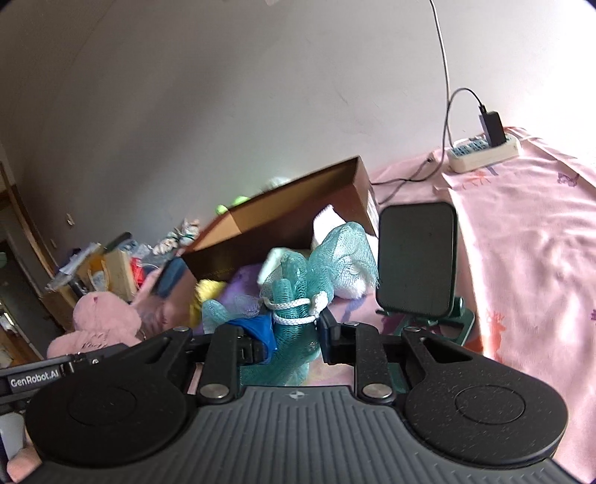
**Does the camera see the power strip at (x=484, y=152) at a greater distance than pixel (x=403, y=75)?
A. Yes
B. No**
B. No

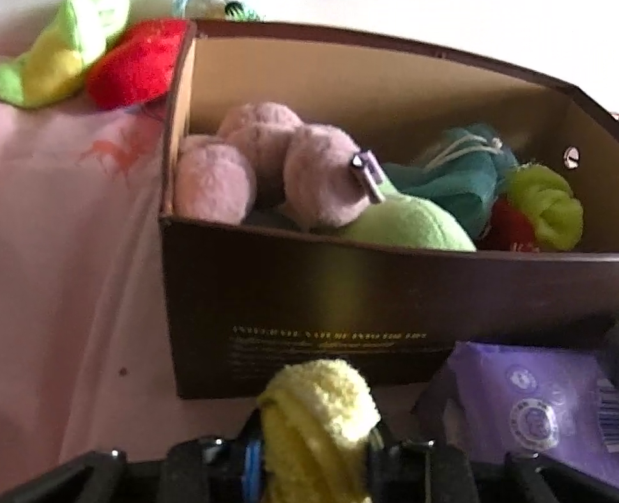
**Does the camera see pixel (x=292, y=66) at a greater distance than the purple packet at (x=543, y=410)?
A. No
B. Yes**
B. Yes

